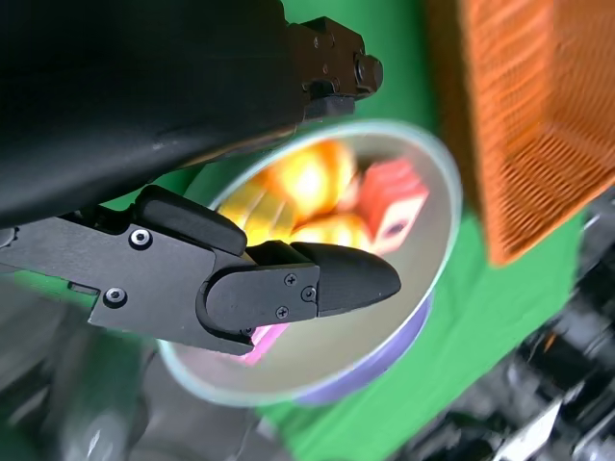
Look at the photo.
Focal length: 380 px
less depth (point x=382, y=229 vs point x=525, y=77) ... point x=382, y=229
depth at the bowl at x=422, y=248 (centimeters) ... 29.7
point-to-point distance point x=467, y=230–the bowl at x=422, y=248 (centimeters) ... 18.1
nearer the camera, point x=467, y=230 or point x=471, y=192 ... point x=471, y=192
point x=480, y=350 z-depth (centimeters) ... 68.8
